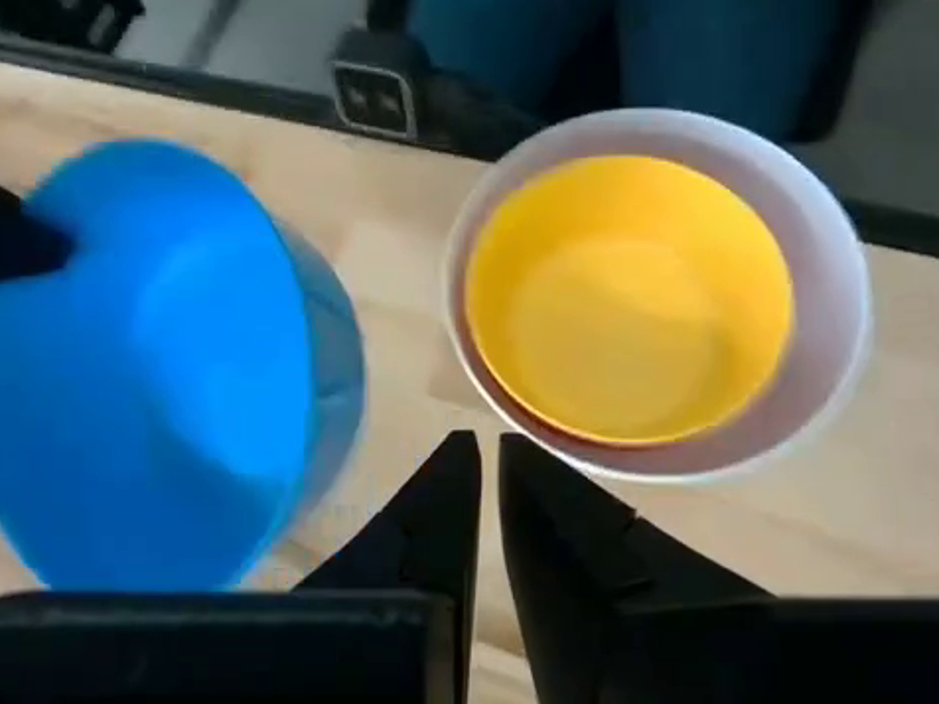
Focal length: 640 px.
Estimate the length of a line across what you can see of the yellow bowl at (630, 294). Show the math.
Actual span ≈ 11.9 cm
Edges: (466, 300), (792, 300)
Span in pixels = 792 - 466 = 326 px
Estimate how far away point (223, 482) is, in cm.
19.3
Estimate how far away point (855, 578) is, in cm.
25.7
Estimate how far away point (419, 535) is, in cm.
6.9
